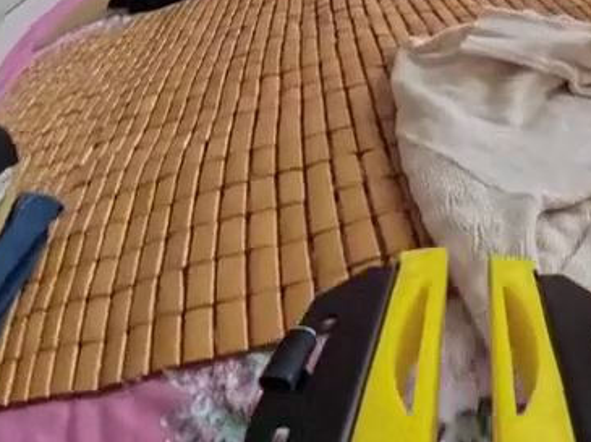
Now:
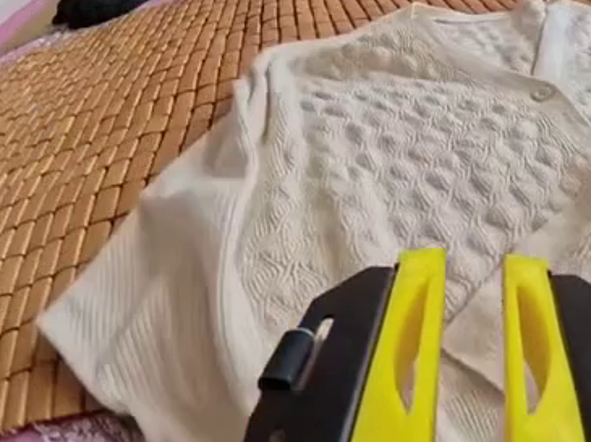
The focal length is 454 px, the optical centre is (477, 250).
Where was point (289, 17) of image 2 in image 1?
[358, 7]
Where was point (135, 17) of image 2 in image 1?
[197, 2]
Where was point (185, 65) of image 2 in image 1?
[264, 50]
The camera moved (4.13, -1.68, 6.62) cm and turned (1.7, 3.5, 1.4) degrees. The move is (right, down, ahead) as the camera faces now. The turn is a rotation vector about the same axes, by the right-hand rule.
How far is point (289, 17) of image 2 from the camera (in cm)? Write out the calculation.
Same point in image 1: (358, 7)
Lens distortion: too large to triangulate
Estimated depth ≈ 63.4 cm
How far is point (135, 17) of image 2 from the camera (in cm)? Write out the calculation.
Same point in image 1: (197, 2)
Lens distortion: too large to triangulate
Estimated depth ≈ 74.5 cm
